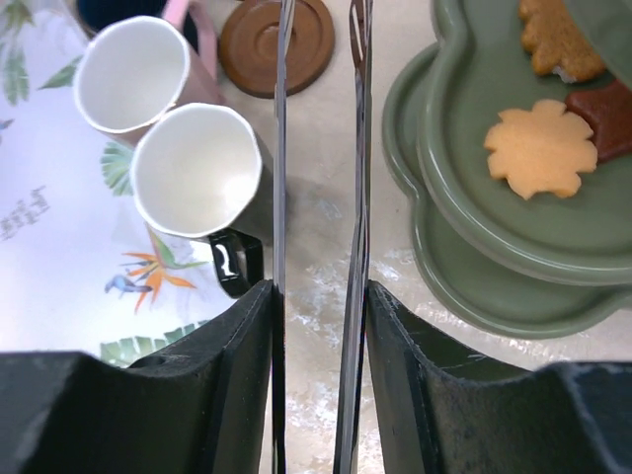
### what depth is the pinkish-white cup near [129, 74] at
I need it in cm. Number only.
27.2

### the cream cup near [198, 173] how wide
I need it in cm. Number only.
7.1

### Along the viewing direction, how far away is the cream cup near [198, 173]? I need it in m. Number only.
0.251

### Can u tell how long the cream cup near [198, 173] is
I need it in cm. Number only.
10.2

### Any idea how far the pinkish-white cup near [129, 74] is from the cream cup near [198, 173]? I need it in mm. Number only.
95

